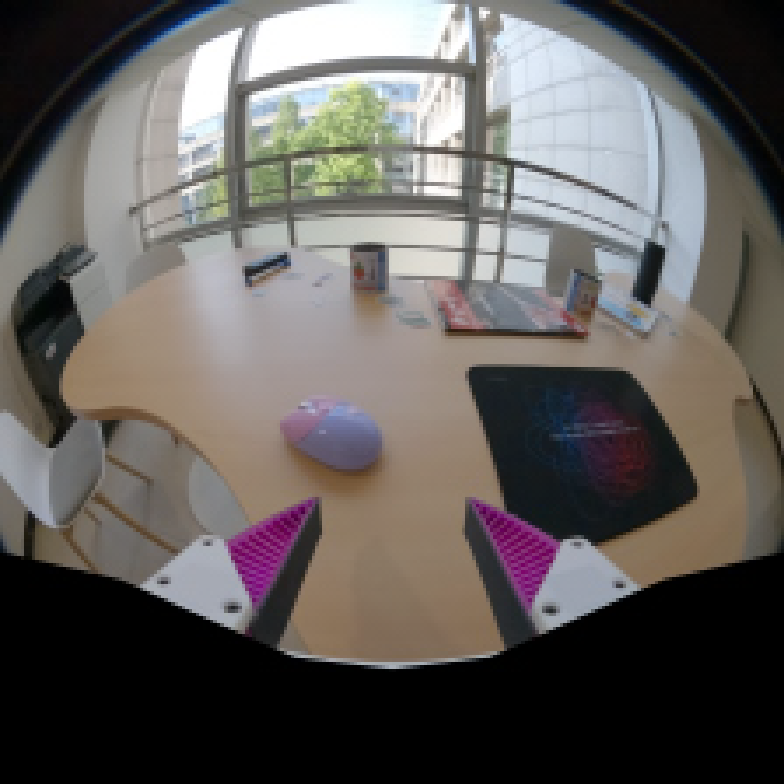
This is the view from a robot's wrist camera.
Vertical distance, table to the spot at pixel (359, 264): 5.7 cm.
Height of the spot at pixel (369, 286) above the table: 1.6 cm.
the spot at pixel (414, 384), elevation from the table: 0.0 cm.
